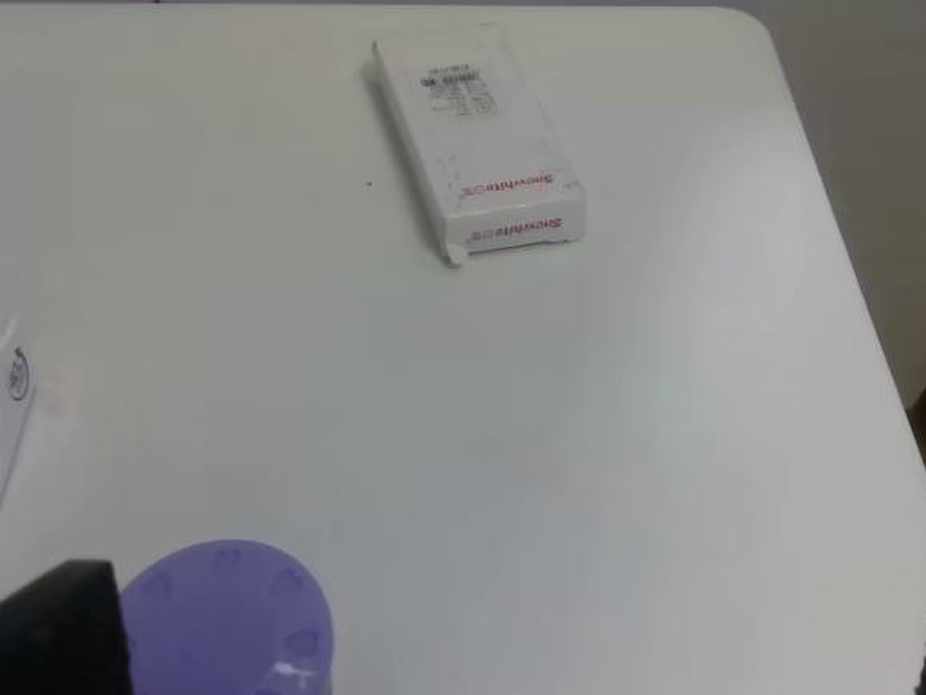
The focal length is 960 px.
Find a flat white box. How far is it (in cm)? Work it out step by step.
Position in the image: (478, 144)
Edges: (413, 164), (547, 115)
Size in pixels = √((547 - 413)² + (164 - 115)²) = 143 px
Actual size ≈ 7.9 cm
Depth = focal length × actual size / size in pixels = 960 × 7.9 / 143 = 53.0 cm
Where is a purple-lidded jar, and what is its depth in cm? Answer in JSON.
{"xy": [225, 647], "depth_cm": 31.3}
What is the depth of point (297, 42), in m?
0.59
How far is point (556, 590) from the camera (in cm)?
39.0
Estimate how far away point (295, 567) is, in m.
0.33
